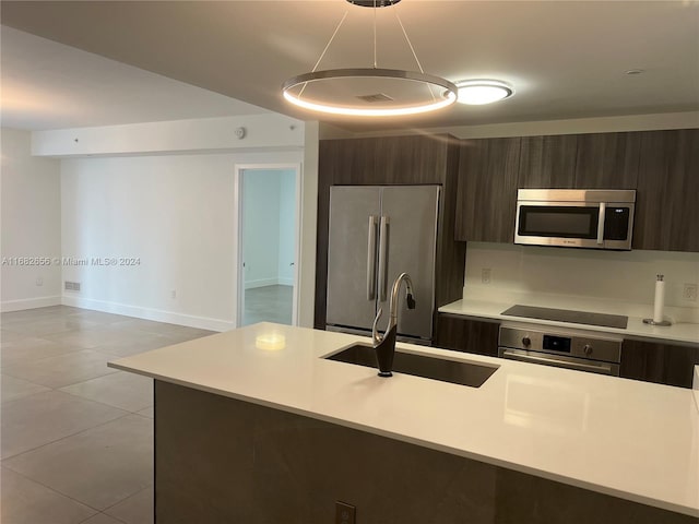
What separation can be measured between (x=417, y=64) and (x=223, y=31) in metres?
1.05

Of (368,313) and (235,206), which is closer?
(368,313)

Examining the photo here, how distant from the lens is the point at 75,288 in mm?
8320

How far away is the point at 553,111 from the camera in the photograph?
12.5 ft

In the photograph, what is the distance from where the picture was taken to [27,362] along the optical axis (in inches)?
207

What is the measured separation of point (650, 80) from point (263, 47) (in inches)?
85.9

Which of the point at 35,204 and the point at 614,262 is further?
the point at 35,204

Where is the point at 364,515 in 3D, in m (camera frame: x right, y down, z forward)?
(0.05, 0.92, 1.85)

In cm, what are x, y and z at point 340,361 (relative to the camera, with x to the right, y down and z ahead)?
(-5, 50, 253)

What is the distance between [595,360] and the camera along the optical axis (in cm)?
335

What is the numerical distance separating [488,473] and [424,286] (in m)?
2.28

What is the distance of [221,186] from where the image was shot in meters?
6.57

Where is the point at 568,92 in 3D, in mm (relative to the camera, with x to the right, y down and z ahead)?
(1396, -1083, 3236)

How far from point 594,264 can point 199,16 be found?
3311 millimetres

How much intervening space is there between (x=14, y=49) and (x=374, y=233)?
2820mm

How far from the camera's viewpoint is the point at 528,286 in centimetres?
423

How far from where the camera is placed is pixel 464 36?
2.34 meters

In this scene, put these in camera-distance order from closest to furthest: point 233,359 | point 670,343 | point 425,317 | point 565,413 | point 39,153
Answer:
1. point 565,413
2. point 233,359
3. point 670,343
4. point 425,317
5. point 39,153

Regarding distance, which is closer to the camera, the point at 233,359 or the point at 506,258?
the point at 233,359

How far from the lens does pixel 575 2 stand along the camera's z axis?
1.95 metres

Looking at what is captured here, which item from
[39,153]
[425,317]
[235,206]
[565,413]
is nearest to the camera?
[565,413]

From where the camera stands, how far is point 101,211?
307 inches

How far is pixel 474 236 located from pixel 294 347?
2.02 meters
